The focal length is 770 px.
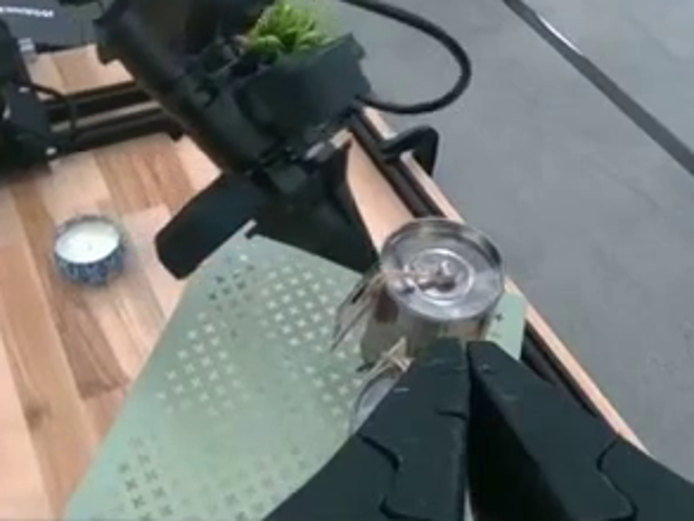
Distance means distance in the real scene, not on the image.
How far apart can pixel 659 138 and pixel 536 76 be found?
0.443 m

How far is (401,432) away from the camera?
0.248ft

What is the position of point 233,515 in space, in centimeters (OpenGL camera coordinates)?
(-6.2, -14.0, -43.0)

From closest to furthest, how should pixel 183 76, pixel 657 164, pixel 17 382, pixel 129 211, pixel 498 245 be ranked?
pixel 183 76 < pixel 17 382 < pixel 129 211 < pixel 498 245 < pixel 657 164

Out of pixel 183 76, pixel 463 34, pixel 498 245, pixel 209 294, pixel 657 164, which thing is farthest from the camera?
pixel 463 34

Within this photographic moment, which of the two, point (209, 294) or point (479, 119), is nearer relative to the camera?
point (209, 294)

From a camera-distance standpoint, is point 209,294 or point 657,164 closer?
point 209,294

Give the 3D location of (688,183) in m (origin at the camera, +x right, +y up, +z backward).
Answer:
(1.007, 0.227, -2.201)

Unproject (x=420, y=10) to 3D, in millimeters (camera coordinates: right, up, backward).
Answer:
(263, 886, -2687)

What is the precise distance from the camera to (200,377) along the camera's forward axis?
0.482 metres

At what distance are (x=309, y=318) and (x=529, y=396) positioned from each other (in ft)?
1.423

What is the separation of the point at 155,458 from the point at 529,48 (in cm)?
241.9

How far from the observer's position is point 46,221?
753mm

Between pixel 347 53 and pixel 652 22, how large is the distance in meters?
2.689

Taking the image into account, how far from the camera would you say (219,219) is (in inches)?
16.76

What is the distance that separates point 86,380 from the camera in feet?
2.125

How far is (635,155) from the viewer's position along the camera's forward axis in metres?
2.271

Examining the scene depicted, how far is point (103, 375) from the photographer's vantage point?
2.139 feet

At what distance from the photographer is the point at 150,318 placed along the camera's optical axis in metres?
0.692

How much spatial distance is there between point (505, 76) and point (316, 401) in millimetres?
2173

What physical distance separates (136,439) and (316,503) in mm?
415

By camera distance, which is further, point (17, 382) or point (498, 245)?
point (498, 245)

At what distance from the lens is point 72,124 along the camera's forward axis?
0.823 meters
